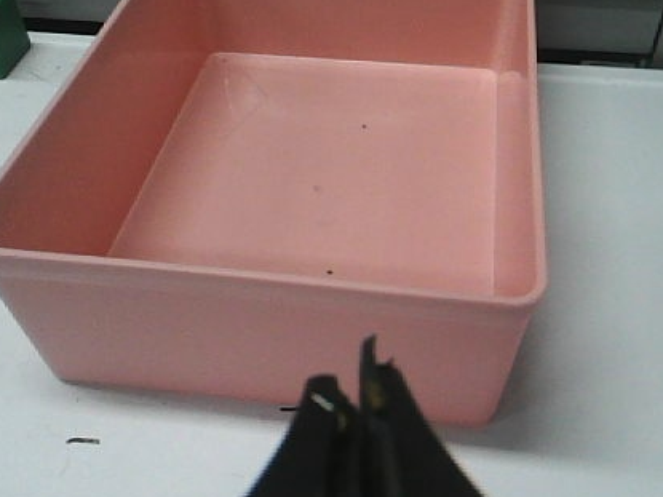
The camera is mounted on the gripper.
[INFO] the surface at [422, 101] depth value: 0.547 m.
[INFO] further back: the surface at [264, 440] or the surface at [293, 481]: The surface at [264, 440].
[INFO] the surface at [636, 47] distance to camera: 0.574 m.
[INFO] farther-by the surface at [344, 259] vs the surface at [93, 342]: 0.083 m.
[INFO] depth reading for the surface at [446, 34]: 0.556 m.
